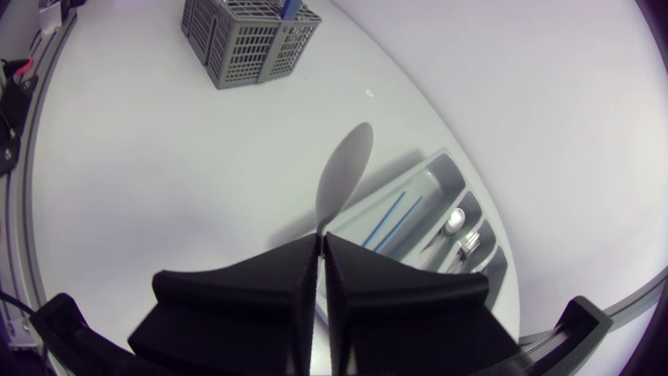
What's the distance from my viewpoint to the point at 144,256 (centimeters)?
About 16.8 cm from the camera.
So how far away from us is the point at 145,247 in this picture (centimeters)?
That's 17.2 cm.
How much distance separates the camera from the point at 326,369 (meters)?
The point at 326,369 sits about 0.189 m away.
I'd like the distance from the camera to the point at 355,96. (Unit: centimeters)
Roughly 45.1 cm from the viewpoint.
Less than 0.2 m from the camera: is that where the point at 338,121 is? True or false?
false
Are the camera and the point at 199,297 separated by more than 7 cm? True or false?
false
